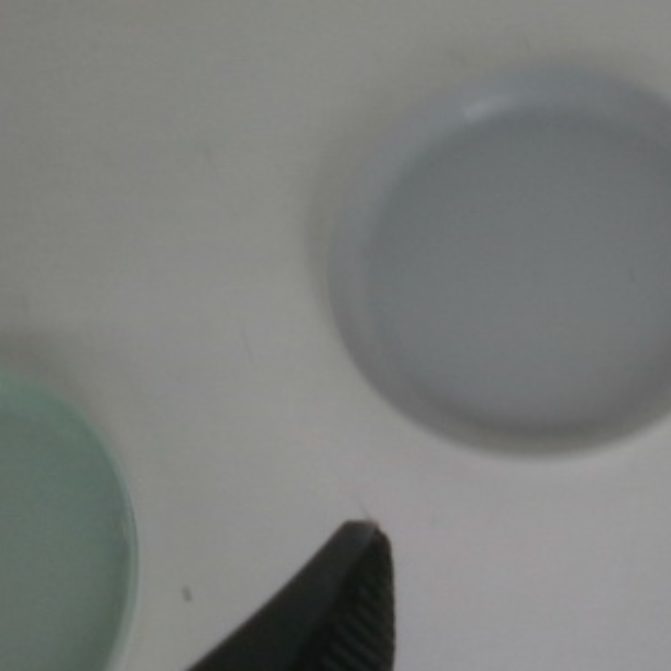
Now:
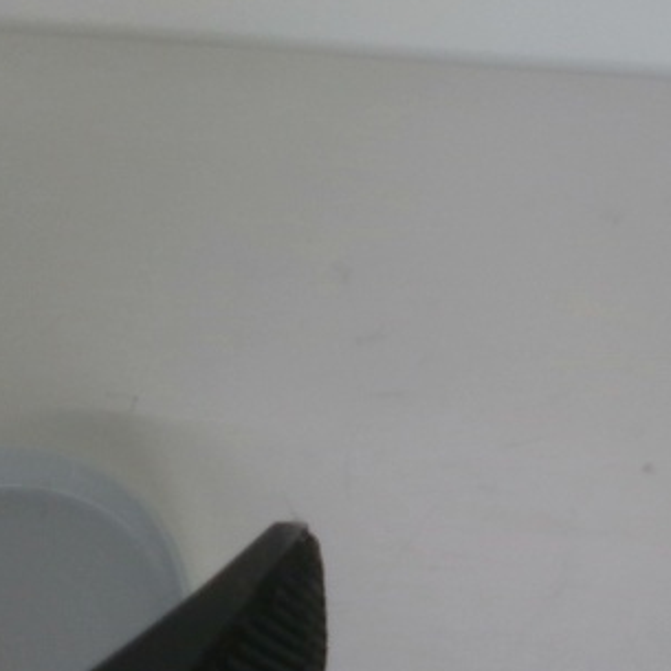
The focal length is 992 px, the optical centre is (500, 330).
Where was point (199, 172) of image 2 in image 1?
[31, 83]
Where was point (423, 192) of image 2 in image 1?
[261, 71]
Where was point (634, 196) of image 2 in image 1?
[465, 47]
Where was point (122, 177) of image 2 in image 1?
out of view
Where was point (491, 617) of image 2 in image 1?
[387, 453]
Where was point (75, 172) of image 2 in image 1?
out of view
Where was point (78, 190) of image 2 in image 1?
out of view
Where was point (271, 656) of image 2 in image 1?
on the gripper
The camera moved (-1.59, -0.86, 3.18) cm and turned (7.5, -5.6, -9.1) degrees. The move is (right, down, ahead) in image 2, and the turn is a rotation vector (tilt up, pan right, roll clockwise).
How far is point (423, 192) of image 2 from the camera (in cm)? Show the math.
In image 1: (261, 71)
Lens distortion: small
With the camera's turn undone = (261, 71) rotated by (-7.5, 5.6, 9.1) degrees = (398, 183)
Shift in x = 398 - 423 = -25 px
Pixels from centre = 398 - 500 = -102 px
Depth = (focal length * move right - pixels from centre * move ahead) / shift = (992 * (-1.59) - (-102) * 3.18) / (-25) = (-1577.28 - (-324.36)) / (-25) = -1252.92 / (-25) = 50.1 cm
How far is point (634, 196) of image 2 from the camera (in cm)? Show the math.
In image 1: (465, 47)
Lens distortion: small
With the camera's turn undone = (465, 47) rotated by (-7.5, 5.6, 9.1) degrees = (595, 188)
Shift in x = 595 - 634 = -39 px
Pixels from centre = 595 - 500 = 95 px
Depth = (focal length * move right - pixels from centre * move ahead) / shift = (992 * (-1.59) - 95 * 3.18) / (-39) = (-1577.28 - 302.1) / (-39) = -1879.38 / (-39) = 48.2 cm
